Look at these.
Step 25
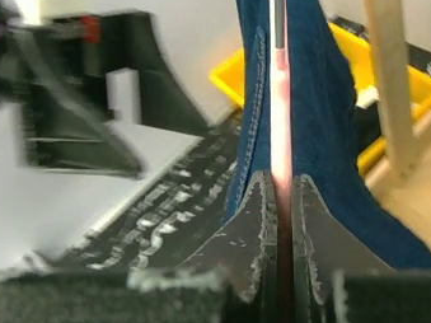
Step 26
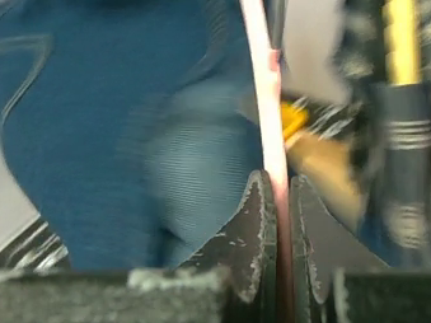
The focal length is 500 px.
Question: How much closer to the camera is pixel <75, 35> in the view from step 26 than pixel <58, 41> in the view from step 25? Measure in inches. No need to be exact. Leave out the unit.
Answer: 2

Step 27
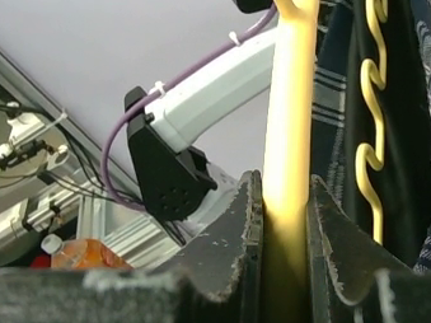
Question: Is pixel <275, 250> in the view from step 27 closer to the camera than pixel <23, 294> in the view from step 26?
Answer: No.

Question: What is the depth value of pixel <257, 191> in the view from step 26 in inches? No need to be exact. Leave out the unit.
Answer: 5

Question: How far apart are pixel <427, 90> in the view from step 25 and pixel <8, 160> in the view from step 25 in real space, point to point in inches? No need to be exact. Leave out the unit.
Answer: 27

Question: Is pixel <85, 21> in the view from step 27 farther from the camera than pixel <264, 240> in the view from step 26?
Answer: Yes.

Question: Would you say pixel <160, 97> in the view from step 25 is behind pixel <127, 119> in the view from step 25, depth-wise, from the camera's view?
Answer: No.

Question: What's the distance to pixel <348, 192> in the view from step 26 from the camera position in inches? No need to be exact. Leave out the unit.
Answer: 33

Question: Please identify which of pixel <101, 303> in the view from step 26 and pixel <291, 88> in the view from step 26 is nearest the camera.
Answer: pixel <101, 303> in the view from step 26

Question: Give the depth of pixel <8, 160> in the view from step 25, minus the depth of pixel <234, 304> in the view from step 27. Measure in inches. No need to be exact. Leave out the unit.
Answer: 30

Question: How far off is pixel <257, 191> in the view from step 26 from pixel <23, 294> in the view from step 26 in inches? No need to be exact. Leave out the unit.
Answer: 4

